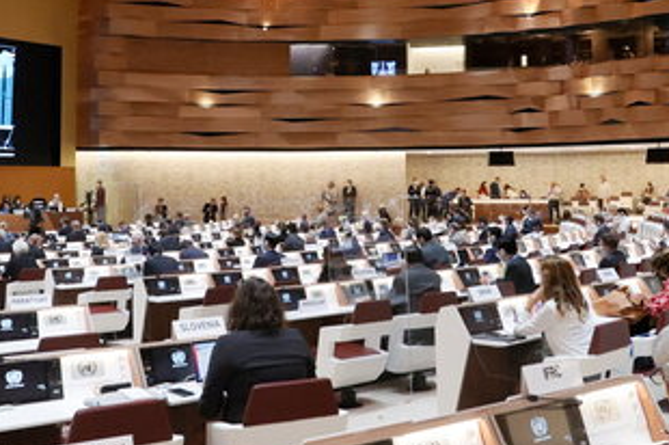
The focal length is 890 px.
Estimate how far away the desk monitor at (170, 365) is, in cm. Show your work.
Endpoints: (141, 365), (201, 365)
True size ≈ 33.9 cm
Size in the image = 201 - 141 = 60 px
Depth = focal length * true size / size in the image = 890 * 33.9 / 60 = 502.9 cm
